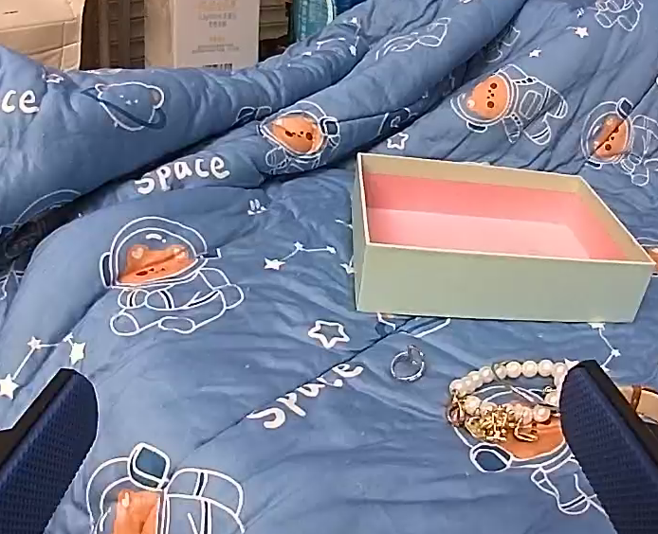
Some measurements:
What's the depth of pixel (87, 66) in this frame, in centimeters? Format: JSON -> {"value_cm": 122.0}
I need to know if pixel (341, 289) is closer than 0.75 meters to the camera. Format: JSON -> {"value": true}
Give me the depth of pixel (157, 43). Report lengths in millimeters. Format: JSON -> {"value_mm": 762}
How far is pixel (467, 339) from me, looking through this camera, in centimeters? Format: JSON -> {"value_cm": 34.3}
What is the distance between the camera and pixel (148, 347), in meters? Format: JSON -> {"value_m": 0.296}
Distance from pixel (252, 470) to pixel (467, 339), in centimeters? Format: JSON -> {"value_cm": 16.1}
